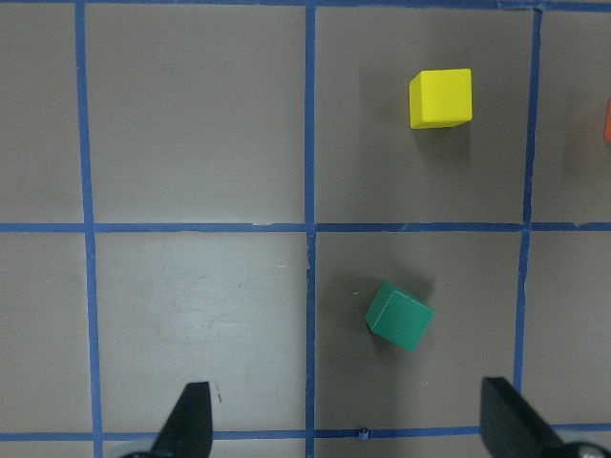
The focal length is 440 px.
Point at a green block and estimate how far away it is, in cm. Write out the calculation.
Position in the image: (397, 317)
Edges: (373, 303), (425, 330)
Size in the image = √((425 − 373)² + (330 − 303)²) = 59 px
Physical size ≈ 6.0 cm
Distance from the camera = focal length × physical size ÷ size in the image = 440 × 6.0 ÷ 59 = 44.7 cm
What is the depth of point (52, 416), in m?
0.498
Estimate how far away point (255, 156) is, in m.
0.478
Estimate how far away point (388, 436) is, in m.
0.514
